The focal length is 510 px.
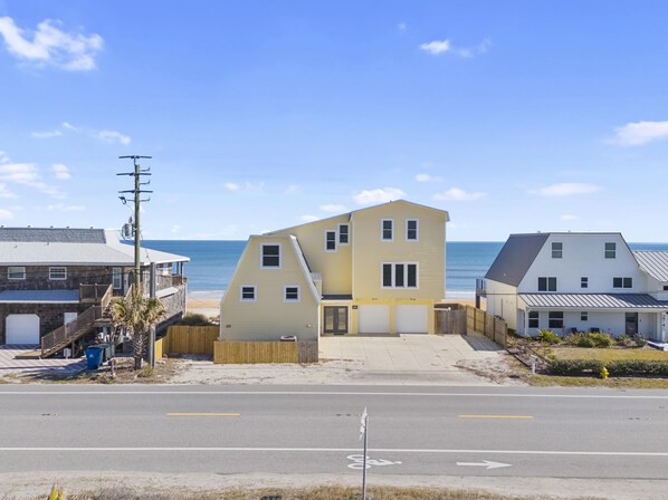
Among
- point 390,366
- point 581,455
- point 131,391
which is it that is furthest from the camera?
point 390,366

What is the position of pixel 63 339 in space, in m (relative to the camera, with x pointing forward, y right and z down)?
(28.68, -15.13, 5.02)

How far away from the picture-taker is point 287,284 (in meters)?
30.9

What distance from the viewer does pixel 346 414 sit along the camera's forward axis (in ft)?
61.1

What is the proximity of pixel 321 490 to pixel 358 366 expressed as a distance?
48.7 feet

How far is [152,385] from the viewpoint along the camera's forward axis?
22890 mm

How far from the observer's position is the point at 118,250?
1325 inches

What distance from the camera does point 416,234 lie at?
117 feet

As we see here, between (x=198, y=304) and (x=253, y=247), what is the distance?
37.5m

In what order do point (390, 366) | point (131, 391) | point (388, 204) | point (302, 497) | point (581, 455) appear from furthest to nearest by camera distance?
point (388, 204)
point (390, 366)
point (131, 391)
point (581, 455)
point (302, 497)

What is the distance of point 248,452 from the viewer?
14861mm

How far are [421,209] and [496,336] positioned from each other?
9818 millimetres

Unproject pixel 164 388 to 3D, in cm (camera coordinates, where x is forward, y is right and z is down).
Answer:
(2235, -735, 604)

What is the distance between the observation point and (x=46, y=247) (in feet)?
110

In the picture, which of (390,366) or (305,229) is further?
(305,229)

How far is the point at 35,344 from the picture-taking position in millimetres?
31305

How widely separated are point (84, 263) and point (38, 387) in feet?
36.3

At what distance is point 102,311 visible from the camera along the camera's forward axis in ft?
97.1

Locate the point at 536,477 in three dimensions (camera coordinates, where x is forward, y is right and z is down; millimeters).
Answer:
(13404, 5246, 5882)

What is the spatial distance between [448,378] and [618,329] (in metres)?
18.7

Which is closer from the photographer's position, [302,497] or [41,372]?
[302,497]

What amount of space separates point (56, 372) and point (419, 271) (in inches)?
887

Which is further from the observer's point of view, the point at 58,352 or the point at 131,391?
the point at 58,352
